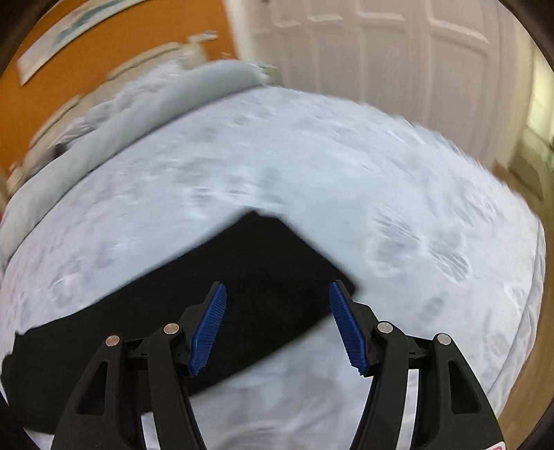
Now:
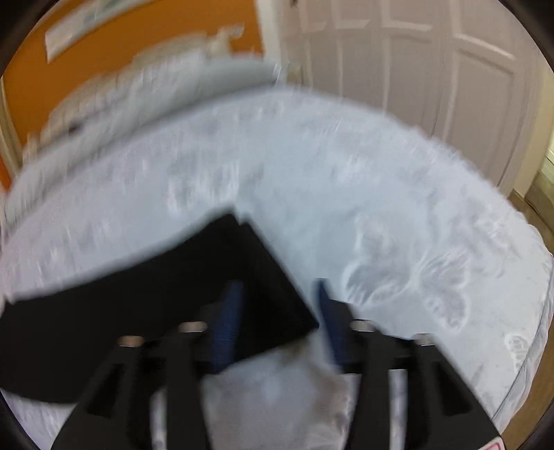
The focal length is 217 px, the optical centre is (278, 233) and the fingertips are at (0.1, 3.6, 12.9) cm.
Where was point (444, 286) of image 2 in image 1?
[447, 250]
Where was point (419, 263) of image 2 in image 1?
[423, 234]
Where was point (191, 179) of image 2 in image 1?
[204, 186]
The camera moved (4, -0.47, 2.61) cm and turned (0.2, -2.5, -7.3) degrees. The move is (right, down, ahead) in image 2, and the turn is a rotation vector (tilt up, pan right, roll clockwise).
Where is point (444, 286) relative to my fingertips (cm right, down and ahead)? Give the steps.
In image 1: (447, 250)
Lens distortion: too large to triangulate
Estimated depth ≈ 14.7 cm
Right of the camera ≈ 14.9 cm
Down from the camera ≈ 4.8 cm
From the fingertips = (right, down, depth) - fingertips = (14.9, 4.8, 14.7) - (0.1, 3.6, 12.9) = (14.8, 1.2, 1.8) cm
Would the fingertips close on that exact spot? no
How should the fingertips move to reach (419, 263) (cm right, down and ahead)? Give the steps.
In image 1: (423, 234)
Lens distortion: too large to triangulate
Estimated depth ≈ 16.8 cm
Right of the camera ≈ 13.1 cm
Down from the camera ≈ 2.8 cm
From the fingertips = (right, down, depth) - fingertips = (13.1, 2.8, 16.8) - (0.1, 3.6, 12.9) = (13.0, -0.8, 3.9) cm
Would the fingertips close on that exact spot? no
